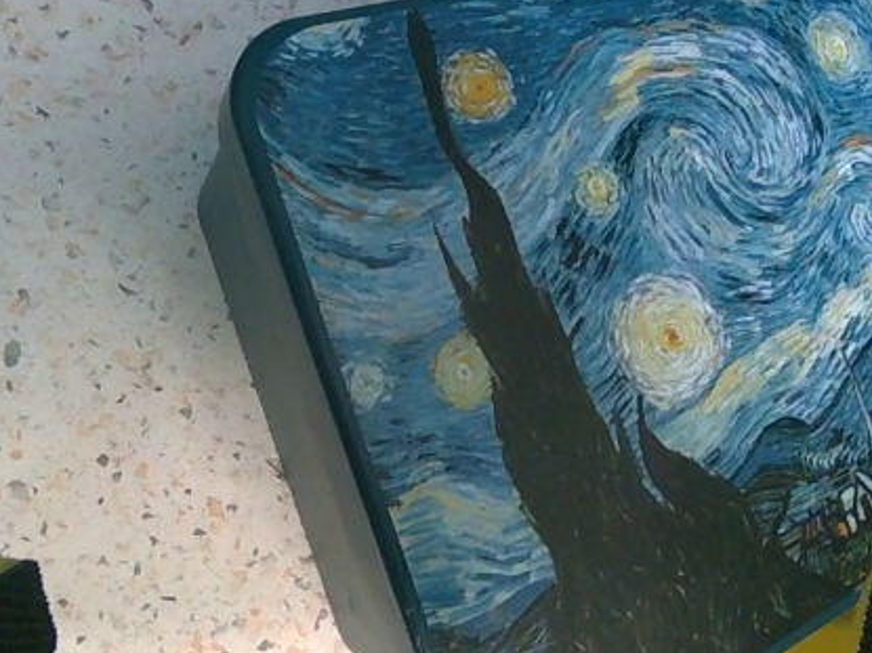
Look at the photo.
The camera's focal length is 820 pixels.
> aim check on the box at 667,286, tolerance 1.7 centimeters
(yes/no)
No.
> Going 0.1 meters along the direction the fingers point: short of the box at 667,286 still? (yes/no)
No.
